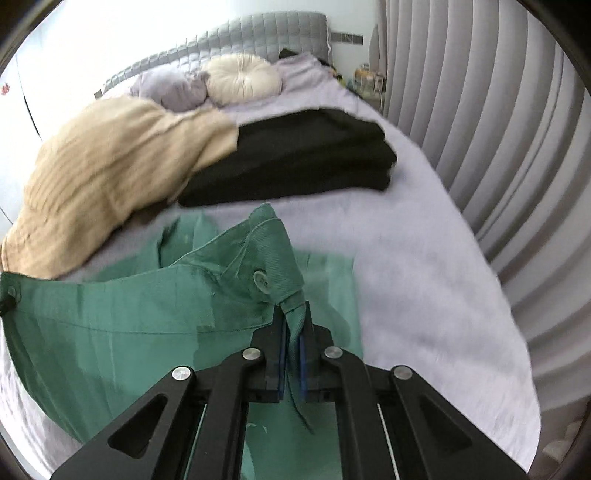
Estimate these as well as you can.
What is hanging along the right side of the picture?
A grey curtain

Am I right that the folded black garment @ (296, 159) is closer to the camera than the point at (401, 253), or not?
no

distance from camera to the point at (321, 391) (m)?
I'd estimate 0.062 m.

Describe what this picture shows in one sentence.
A black two-jawed gripper holds a green garment over a bed with light grey bedding, where tan and black fabric items also lie.

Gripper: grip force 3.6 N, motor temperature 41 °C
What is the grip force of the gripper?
3.6 N

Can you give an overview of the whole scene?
The view looks along a bed with pale grey-lavender bedding, a padded headboard and small cushions at the far end. A black gripper is pinching a green garment in the foreground, with a tan ribbed fabric and a folded black one lying beyond it. A pleated grey curtain hangs on the right.

